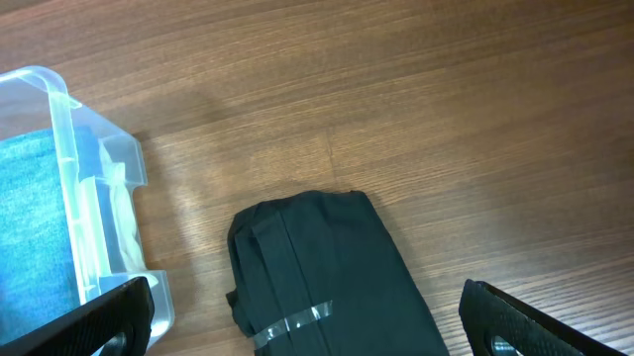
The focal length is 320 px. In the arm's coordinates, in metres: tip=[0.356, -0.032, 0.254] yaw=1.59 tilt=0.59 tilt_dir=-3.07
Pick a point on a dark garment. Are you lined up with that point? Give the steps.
Dark garment: pixel (313, 251)
Going straight down, the gripper lands at: (323, 248)
Offset right in the image ≈ -0.010 m
Offset up in the image ≈ -0.003 m
Image right, in the arm's axes = (cos(yaw), sin(yaw)) = (cos(1.59), sin(1.59)) = (-0.019, 1.000)
Image up, in the arm's axes = (-sin(yaw), cos(yaw)) = (-1.000, -0.019)
Move = offset right · image right + offset up · image up = -0.010 · (-0.019, 1.000) + (-0.003) · (-1.000, -0.019) = (0.003, -0.010) m
Target = tip + move = (0.356, -0.032) + (0.003, -0.010) = (0.359, -0.042) m
Distance to move = √(0.003² + (-0.010)²) = 0.010 m
Lined up (within 0.02 m)? 0.010 < 0.02, so yes
